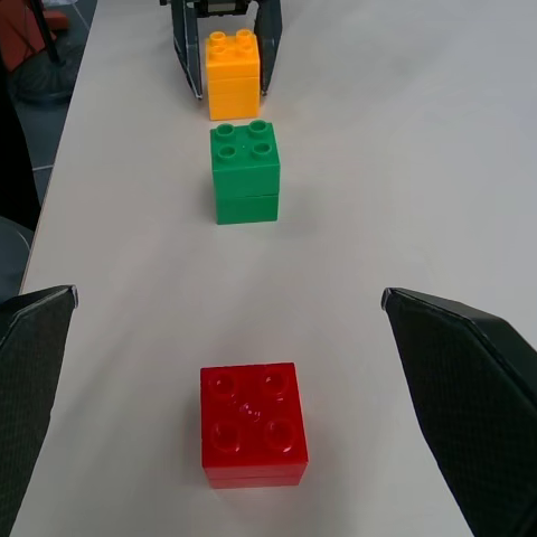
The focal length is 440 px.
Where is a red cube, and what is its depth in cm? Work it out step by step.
Position in the image: (252, 424)
Endpoints: (201, 428), (302, 423)
Apparent span = √((302 − 201)² + (428 − 423)²) = 101 px
Real span ≈ 2.9 cm
Distance from the camera = focal length × real span ÷ apparent span = 440 × 2.9 ÷ 101 = 12.6 cm
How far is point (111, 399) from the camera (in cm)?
17.0
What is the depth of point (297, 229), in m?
0.213
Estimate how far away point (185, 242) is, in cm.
21.6
